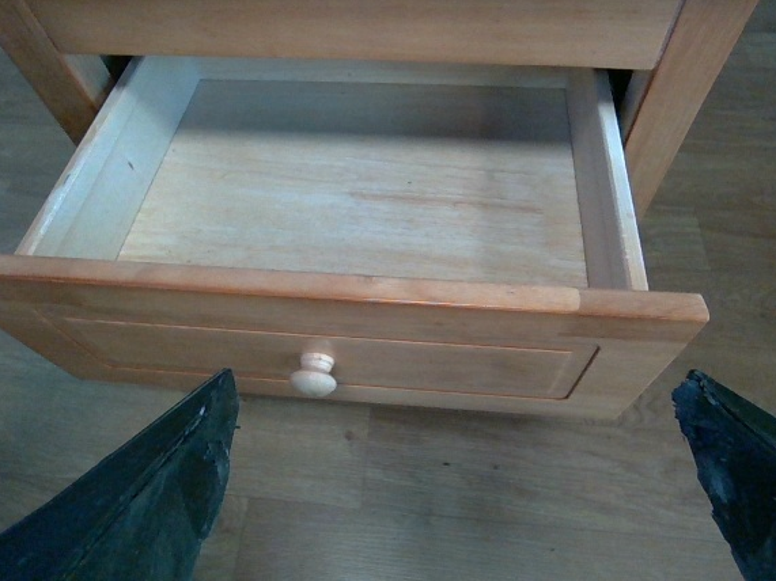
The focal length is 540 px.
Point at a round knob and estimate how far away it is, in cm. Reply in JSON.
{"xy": [317, 371], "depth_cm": 28.9}
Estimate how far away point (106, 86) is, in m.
0.389
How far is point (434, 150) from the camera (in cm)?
43.6
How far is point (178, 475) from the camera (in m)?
0.077
